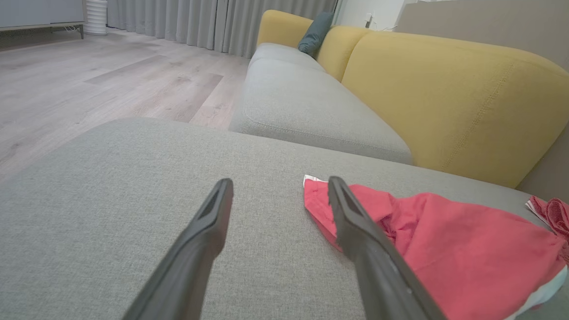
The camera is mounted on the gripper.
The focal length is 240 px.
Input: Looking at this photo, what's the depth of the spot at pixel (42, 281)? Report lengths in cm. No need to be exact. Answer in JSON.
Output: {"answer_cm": 17}
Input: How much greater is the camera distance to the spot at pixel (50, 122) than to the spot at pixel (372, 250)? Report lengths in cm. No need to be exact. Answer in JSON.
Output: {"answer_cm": 91}
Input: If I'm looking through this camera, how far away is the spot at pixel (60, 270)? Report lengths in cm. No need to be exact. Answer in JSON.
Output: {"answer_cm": 18}
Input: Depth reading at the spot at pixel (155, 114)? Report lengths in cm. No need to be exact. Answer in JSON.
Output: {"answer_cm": 127}
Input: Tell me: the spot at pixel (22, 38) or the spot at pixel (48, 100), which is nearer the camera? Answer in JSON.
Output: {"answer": "spot at pixel (48, 100)"}
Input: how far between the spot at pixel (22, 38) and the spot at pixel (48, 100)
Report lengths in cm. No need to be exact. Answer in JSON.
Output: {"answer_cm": 158}
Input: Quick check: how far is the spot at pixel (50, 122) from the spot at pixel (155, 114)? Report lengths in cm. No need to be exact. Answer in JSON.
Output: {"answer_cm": 44}
